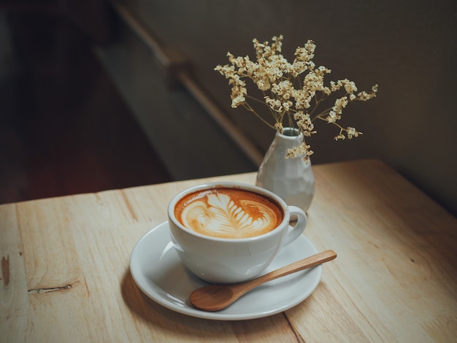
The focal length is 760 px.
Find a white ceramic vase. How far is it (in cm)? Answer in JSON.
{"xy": [287, 171], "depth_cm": 73.5}
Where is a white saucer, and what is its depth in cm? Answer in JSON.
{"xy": [181, 282], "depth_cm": 64.1}
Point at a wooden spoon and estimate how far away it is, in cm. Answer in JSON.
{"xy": [239, 290], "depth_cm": 62.6}
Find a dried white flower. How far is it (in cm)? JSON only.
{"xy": [290, 89], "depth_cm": 67.4}
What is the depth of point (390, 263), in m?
0.701
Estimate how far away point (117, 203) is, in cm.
76.7
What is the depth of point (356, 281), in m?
0.671
